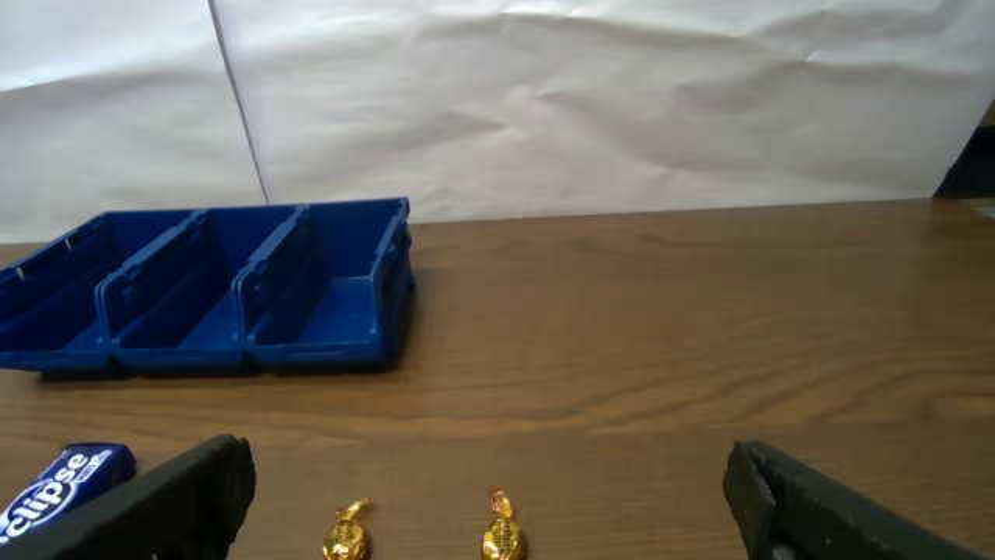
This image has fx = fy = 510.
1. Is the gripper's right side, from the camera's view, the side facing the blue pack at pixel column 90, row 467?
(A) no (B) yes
(A)
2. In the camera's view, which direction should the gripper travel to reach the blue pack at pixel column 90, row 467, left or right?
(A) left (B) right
(A)
